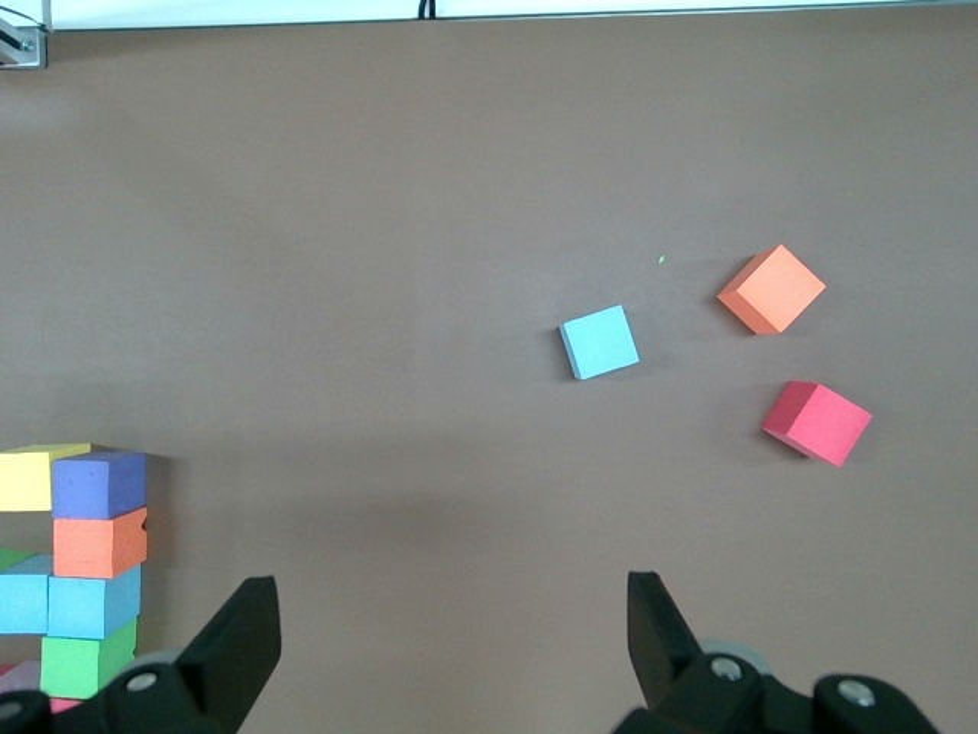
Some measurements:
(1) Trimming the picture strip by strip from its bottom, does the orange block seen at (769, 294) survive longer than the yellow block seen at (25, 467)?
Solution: yes
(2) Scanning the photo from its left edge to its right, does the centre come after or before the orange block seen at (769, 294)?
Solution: before
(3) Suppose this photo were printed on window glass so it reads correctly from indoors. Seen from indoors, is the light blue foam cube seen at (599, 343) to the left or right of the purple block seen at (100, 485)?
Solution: right
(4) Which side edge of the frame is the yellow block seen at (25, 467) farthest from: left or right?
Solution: right
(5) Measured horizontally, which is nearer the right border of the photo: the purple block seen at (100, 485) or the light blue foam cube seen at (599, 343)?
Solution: the light blue foam cube
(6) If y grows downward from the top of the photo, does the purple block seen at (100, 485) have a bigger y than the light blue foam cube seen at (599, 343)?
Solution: yes
